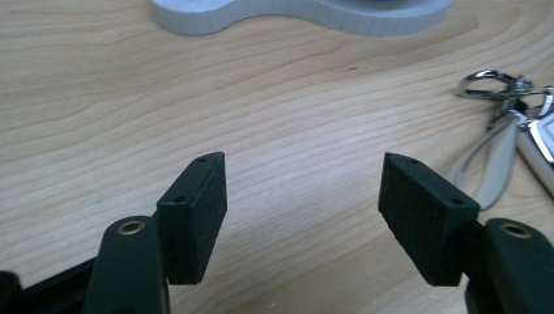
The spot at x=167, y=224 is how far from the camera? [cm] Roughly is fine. 7 cm
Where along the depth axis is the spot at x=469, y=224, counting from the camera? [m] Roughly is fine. 0.07 m
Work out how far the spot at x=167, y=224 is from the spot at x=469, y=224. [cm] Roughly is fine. 8 cm
